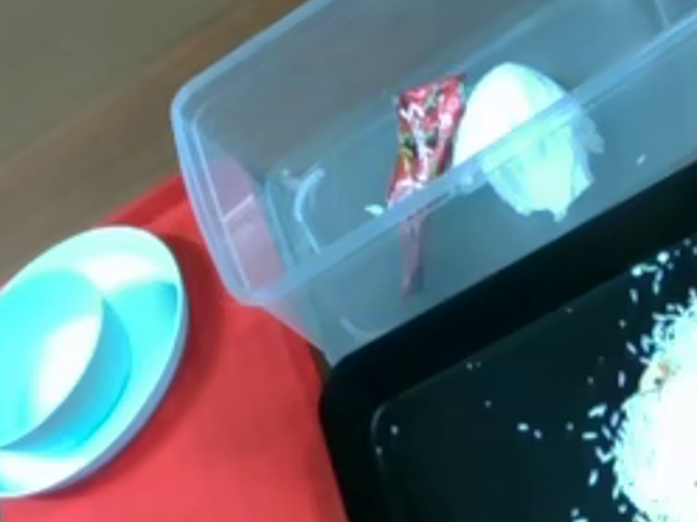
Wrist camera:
Is the spot at pixel x=628, y=85 more than 0.58 metres from where the picture was taken? Answer yes or no. -> no
which one closer to camera, the spot at pixel x=237, y=500 or the spot at pixel x=279, y=223? -> spot at pixel x=237, y=500
The spot at pixel x=386, y=301 or the spot at pixel x=681, y=512, which one's closer? -> spot at pixel x=681, y=512
What depth would a depth sensor at the camera report for the spot at pixel x=605, y=169? [metres] Roughly is fine. Number only. -> 0.47
What depth does the camera see the spot at pixel x=251, y=74 at? [metres] Roughly is fine. Number only. -> 0.54
what's the real distance the spot at pixel x=681, y=512 to the spot at pixel x=237, y=500
[metres] Roughly is fine. Number only. -> 0.23
If I drew a straight line from the spot at pixel x=386, y=301 to the spot at pixel x=605, y=169, how long would it be? [metres] Roughly is fine. Number only. -> 0.14
